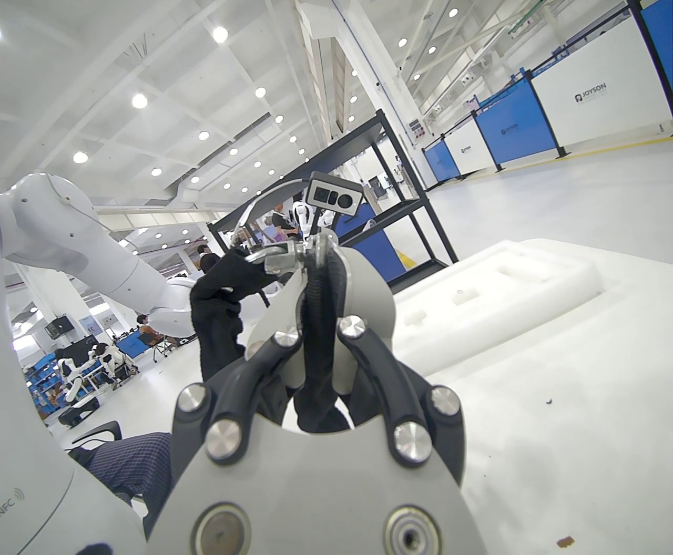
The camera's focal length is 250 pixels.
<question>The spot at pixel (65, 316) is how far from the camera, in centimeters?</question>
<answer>The spot at pixel (65, 316) sits about 424.7 cm away.</answer>
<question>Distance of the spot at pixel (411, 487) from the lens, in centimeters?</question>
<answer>Roughly 5.1 cm from the viewpoint.</answer>
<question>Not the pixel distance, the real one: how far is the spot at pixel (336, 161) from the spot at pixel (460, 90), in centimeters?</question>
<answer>About 674.1 cm, straight-line.</answer>
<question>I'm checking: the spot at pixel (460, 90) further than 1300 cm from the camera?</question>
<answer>No</answer>
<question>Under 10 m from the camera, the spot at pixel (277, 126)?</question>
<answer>Yes</answer>
